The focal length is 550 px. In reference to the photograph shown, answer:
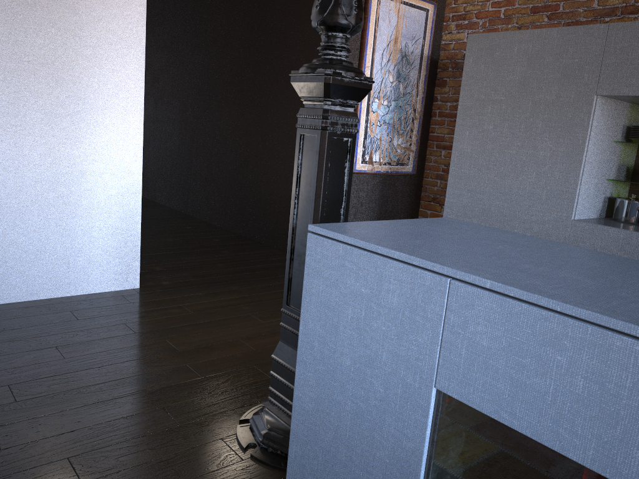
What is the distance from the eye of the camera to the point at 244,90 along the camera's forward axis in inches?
204

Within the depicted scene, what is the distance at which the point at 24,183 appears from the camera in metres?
2.97

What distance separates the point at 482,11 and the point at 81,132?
3221 mm

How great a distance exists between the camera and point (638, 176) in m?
3.63

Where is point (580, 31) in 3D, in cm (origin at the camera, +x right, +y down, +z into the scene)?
(150, -121, 317)

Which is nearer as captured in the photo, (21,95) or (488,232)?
(488,232)

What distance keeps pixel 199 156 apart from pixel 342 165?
444cm

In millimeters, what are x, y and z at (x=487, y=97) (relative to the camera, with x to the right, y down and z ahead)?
(1114, -964, 3664)

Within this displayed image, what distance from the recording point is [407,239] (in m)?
1.43

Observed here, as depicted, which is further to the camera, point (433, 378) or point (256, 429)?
point (256, 429)

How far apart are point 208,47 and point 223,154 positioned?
1126 millimetres

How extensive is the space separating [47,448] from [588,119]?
311cm

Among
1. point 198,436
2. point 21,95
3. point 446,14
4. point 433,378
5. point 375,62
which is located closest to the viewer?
point 433,378

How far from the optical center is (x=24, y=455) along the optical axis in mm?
1758

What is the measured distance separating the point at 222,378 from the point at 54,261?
1411 mm

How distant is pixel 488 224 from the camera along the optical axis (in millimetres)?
3717

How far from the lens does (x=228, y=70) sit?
5.40 meters

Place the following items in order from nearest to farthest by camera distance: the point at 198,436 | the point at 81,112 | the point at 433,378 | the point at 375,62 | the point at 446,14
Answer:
1. the point at 433,378
2. the point at 198,436
3. the point at 81,112
4. the point at 375,62
5. the point at 446,14

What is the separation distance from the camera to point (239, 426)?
2.02m

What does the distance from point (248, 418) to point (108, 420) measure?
19.6 inches

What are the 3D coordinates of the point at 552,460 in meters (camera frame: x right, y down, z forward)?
(0.43, 0.40, 1.02)

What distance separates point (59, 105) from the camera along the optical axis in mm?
2996

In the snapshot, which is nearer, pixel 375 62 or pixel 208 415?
pixel 208 415
